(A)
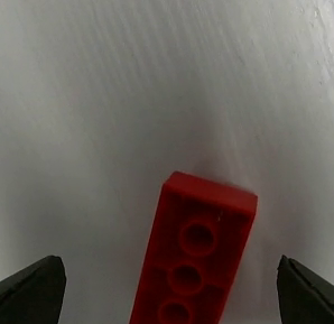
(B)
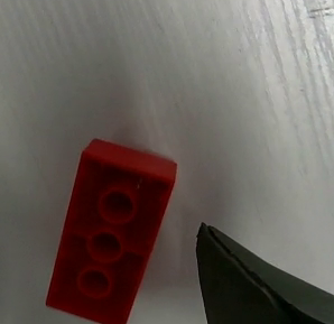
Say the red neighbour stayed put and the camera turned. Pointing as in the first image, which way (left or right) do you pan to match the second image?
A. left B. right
B
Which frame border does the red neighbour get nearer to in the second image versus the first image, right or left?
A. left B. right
A
